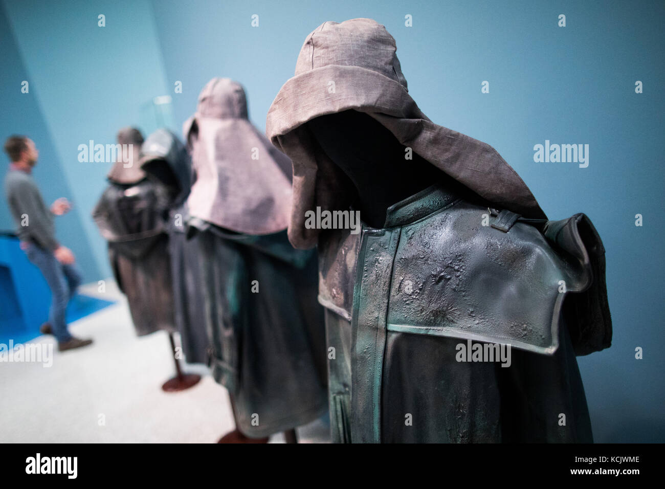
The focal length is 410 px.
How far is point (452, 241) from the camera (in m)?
1.308
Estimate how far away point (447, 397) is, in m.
1.344
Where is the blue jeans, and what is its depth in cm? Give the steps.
Position in the image: (57, 285)
Endpoints: (46, 250), (69, 339)
Size in the image = sqrt((69 - 46)^2 + (339 - 250)^2) = 92 px
Physical size: about 76.0 cm
Depth = focal length * physical size / size in the image = 410 * 76.0 / 92 = 338.7 cm
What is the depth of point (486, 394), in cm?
131.4
